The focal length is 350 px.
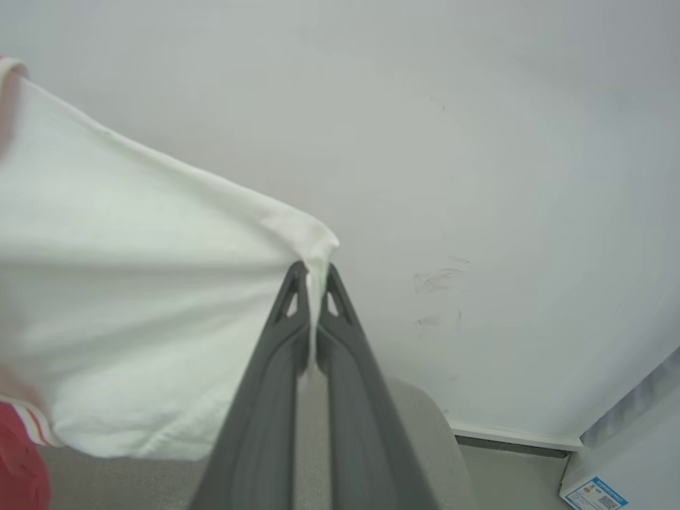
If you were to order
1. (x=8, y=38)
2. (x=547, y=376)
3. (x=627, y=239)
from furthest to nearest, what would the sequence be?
1. (x=547, y=376)
2. (x=627, y=239)
3. (x=8, y=38)

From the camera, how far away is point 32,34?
0.397 meters

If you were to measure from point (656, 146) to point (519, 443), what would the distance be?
714mm

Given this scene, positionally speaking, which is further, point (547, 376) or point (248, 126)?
point (547, 376)

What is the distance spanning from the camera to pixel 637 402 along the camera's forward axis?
779mm

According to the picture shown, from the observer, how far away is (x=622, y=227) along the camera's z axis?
574 millimetres

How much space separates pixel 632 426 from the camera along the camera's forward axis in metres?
0.769

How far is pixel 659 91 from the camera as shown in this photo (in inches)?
18.35

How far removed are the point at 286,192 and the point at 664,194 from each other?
1.894ft

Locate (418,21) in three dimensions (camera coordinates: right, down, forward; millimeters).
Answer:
(95, -282, 417)

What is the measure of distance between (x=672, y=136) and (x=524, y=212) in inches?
8.51

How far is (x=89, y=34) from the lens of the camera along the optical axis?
0.403 m

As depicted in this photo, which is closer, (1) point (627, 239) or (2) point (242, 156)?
(2) point (242, 156)

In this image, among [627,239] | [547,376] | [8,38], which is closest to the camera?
[8,38]

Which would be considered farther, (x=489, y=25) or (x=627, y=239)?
(x=627, y=239)

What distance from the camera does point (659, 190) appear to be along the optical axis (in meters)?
0.544

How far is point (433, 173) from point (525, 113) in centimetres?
13.8

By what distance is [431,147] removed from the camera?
496 mm

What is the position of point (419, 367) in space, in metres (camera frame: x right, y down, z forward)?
(0.160, 0.227, 0.713)

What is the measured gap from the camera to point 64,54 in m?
0.411

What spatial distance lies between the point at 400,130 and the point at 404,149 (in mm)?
28

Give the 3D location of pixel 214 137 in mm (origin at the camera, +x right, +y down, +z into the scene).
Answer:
(-176, -167, 474)

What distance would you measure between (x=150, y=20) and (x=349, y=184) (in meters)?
0.334
